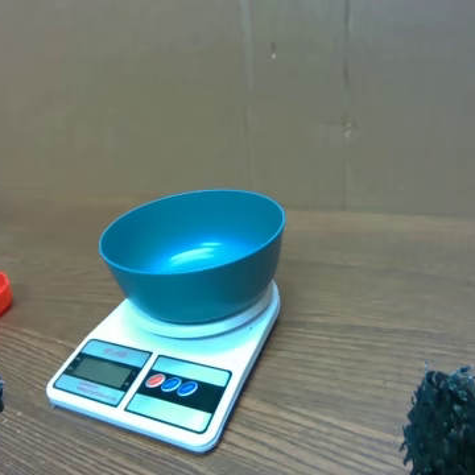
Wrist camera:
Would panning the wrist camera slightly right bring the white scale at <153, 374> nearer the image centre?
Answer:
No
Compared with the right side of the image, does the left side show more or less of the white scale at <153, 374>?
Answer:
More
